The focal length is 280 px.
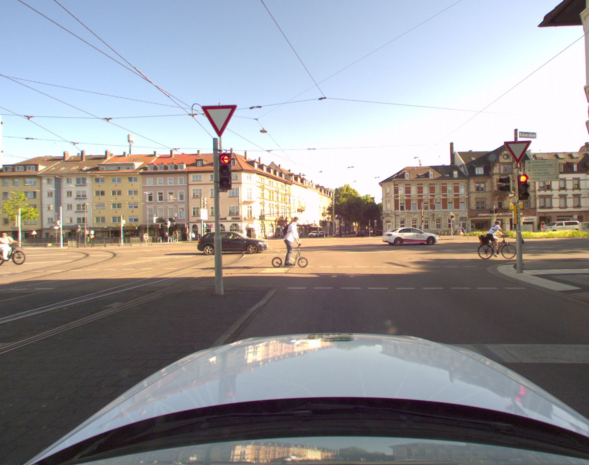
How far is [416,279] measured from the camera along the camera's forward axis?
7.81 m

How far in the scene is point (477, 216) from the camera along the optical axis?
51.1m

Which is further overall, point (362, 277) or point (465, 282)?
point (362, 277)

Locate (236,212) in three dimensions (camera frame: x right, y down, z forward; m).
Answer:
(-11.72, -4.16, 60.12)

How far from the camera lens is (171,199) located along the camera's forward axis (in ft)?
220

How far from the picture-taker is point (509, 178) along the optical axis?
26.8 feet

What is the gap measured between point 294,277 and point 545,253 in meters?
14.1

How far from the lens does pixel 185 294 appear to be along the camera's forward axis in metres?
6.63

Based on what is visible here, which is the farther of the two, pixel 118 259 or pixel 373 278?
pixel 118 259

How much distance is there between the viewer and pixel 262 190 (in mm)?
63960

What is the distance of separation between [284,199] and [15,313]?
6918cm

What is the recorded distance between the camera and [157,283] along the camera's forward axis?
8261 mm

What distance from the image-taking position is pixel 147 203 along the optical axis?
62519 millimetres

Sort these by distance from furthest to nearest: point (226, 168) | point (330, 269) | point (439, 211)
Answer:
point (439, 211)
point (330, 269)
point (226, 168)

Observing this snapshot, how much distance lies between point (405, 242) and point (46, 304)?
20.5m

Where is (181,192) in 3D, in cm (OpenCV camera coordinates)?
(-2311, -830, 6166)

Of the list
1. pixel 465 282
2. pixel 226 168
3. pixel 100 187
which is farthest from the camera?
pixel 100 187

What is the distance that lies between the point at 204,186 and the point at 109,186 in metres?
20.2

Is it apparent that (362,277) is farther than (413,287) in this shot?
Yes

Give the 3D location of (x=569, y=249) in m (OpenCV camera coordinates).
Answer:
(16.17, 1.00, 14.58)

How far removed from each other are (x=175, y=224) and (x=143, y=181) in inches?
456

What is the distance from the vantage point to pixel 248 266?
445 inches

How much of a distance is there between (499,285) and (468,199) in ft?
184
